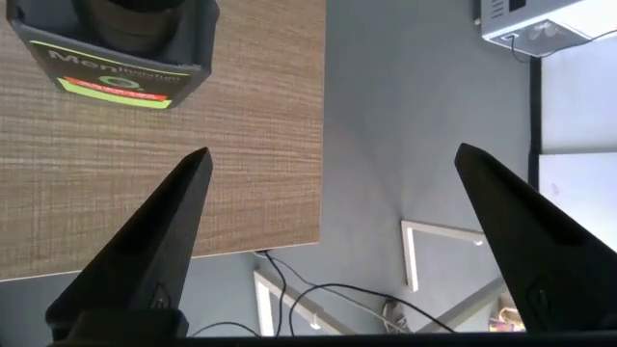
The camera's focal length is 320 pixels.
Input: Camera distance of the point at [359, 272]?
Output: The depth at the point at [359, 272] is 1.33 metres.
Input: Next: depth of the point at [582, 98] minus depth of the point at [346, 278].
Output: Behind the point at [346, 278], at a greater camera distance, sits the point at [582, 98], by 0.41 metres.
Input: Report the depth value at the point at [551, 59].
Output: Seen from the camera, the point at [551, 59] lies at a depth of 1.80 metres.
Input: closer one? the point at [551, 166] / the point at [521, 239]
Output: The point at [551, 166] and the point at [521, 239] differ in depth, and the closer of them is the point at [521, 239].
